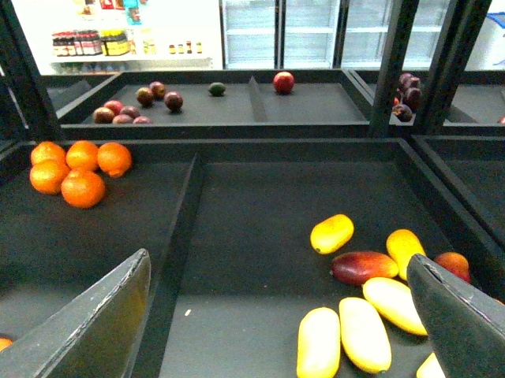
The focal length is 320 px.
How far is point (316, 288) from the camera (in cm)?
57.8
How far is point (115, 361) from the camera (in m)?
0.081
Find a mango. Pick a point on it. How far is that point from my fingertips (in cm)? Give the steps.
Where the fingertips would meet: at (277, 263), depth ≈ 10.0 cm
Mango: at (334, 231), depth ≈ 63.8 cm
Forward = object depth - fingertip depth = 63.8 - 10.0 = 53.8 cm
Right of the fingertips ≈ 15.7 cm
Down from the fingertips ≈ 5.7 cm
Straight-line distance = sqrt(forward^2 + right^2 + down^2) = sqrt(53.8^2 + 15.7^2 + 5.7^2) = 56.3 cm
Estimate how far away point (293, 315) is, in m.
0.538
